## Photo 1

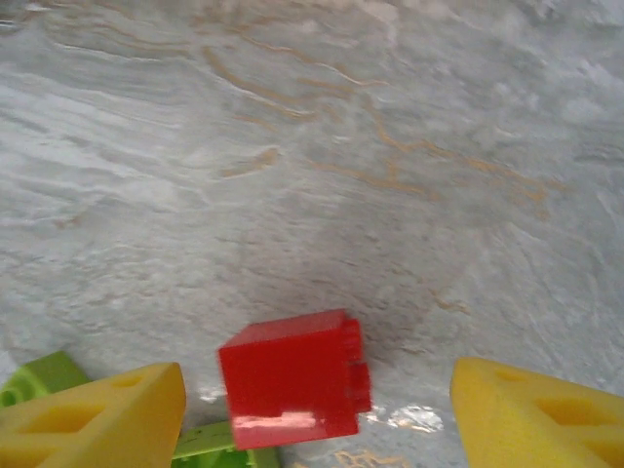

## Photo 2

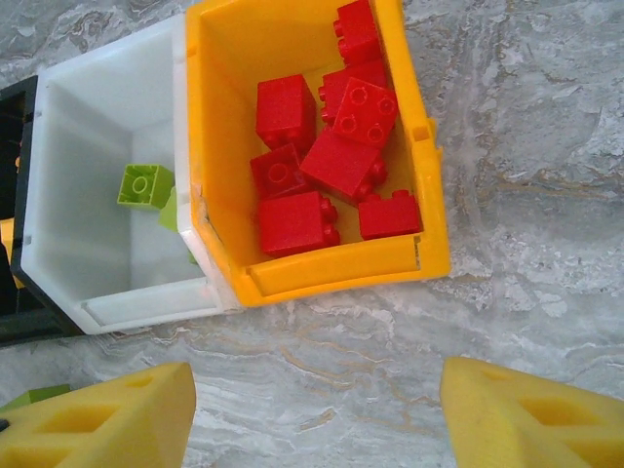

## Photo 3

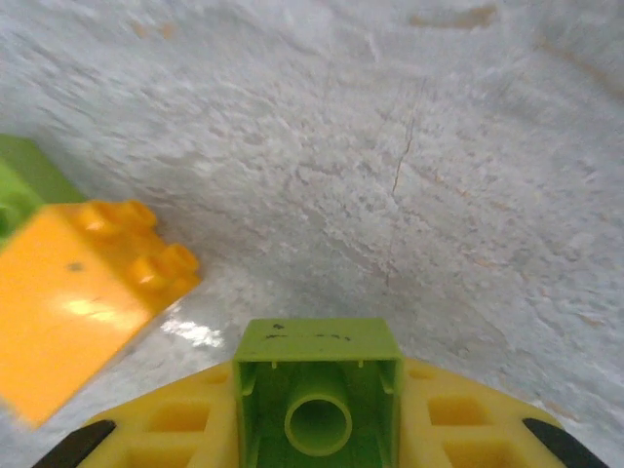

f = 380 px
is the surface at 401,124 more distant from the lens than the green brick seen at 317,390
Yes.
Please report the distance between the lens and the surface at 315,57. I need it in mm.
102mm.
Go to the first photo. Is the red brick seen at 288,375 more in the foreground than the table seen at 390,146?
Yes.
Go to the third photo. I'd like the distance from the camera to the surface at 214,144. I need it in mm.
105mm.
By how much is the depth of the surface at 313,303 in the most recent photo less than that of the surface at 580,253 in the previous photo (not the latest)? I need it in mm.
97mm.
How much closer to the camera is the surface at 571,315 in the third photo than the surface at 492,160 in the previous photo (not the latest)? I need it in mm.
124mm.
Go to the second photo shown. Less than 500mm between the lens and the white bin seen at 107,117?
Yes.
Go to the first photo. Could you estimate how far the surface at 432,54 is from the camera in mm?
137mm.
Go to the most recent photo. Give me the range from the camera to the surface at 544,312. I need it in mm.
108mm.
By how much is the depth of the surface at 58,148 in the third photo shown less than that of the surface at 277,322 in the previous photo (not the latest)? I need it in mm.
146mm.
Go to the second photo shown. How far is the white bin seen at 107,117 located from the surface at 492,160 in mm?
286mm.
